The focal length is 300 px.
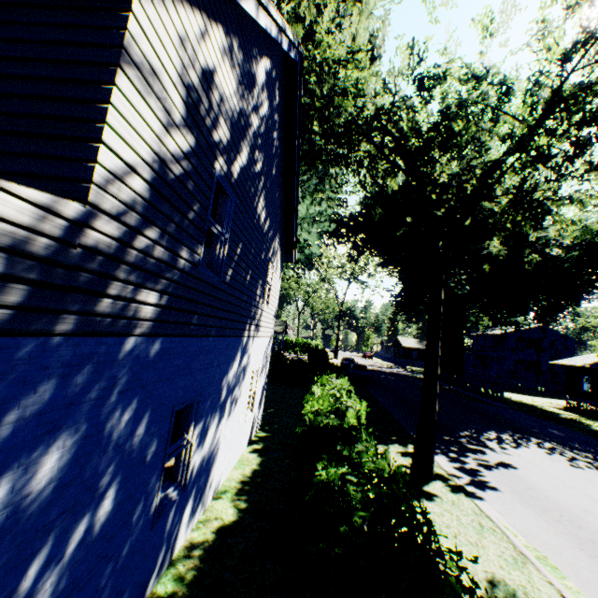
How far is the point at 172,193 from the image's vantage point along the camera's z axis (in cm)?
342

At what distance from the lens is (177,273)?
377 centimetres

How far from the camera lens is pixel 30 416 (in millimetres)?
2016

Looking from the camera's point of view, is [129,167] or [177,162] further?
[177,162]

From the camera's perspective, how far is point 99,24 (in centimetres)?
247

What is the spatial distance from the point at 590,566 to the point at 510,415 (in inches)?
731

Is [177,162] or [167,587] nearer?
[177,162]

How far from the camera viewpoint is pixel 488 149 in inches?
309

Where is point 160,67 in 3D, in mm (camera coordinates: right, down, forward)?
(-1356, -2260, 2922)

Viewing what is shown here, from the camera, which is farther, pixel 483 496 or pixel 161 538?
pixel 483 496

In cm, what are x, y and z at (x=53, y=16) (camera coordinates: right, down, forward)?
(-206, -237, 251)

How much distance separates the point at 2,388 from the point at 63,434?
70 centimetres

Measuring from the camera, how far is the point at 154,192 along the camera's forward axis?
3.08 metres

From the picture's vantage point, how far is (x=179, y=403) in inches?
168

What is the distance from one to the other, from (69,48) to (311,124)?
15371 millimetres

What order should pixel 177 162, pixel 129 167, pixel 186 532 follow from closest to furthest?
pixel 129 167 → pixel 177 162 → pixel 186 532

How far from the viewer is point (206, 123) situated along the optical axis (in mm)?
4055

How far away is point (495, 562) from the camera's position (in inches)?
217

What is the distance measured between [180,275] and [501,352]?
2148 inches

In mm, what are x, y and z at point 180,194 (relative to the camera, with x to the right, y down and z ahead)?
(-1425, -1256, 3604)

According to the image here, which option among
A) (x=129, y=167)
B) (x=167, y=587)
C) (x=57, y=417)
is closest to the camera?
(x=57, y=417)

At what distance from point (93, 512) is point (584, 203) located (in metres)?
11.0

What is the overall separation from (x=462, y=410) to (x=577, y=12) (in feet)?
68.0
